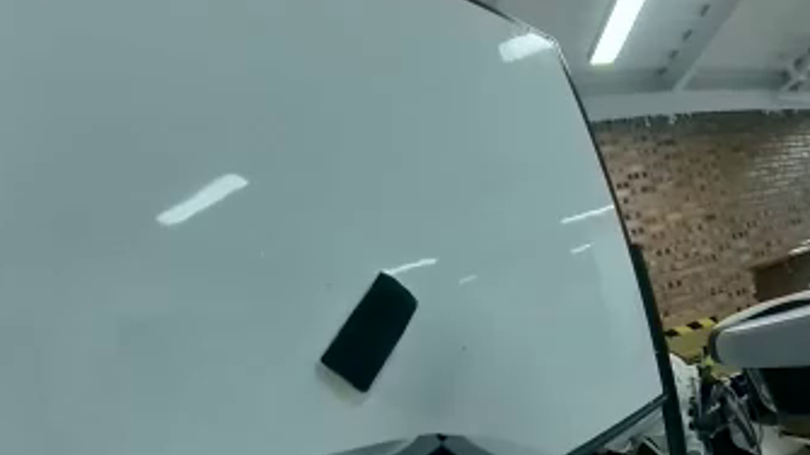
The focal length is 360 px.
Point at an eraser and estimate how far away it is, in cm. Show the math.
Position in the image: (371, 327)
Edges: (342, 377), (402, 286)
Size in pixels = sqrt((402 - 342)^2 + (377 - 286)^2) = 109 px
Actual size ≈ 11.6 cm
Distance from the camera = focal length * actual size / size in pixels = 360 * 11.6 / 109 = 38.3 cm
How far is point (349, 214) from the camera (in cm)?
40.2
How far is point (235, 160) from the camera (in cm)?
34.9
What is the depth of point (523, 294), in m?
0.511
